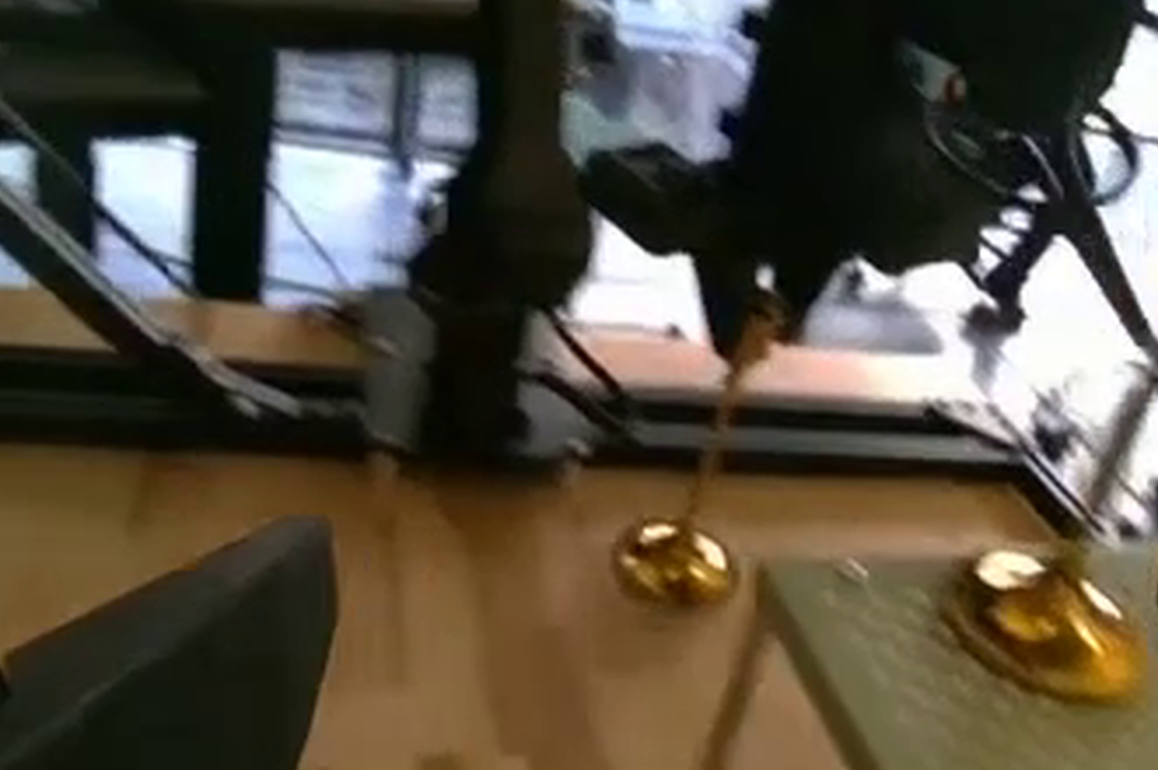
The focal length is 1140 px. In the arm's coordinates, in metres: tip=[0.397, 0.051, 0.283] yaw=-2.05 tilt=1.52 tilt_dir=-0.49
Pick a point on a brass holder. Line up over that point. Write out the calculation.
Brass holder: at (1037, 621)
Where the gripper would land: below the image
Offset right in the image: about 0.124 m
Offset up in the image: about 0.192 m
Image right, in the arm's axes = (cos(yaw), sin(yaw)) = (cos(-2.05), sin(-2.05)) = (-0.461, -0.887)
Image up, in the arm's axes = (-sin(yaw), cos(yaw)) = (0.887, -0.461)
Move = offset right * image right + offset up * image up = 0.124 * (-0.461, -0.887) + 0.192 * (0.887, -0.461) = (0.113, -0.199) m
Goal = tip + move = (0.397, 0.051) + (0.113, -0.199) = (0.510, -0.148) m
Distance to move = sqrt(0.113^2 + (-0.199)^2) = 0.229 m
Lined up already (within 0.02 m)? 0.229 >= 0.02, so no
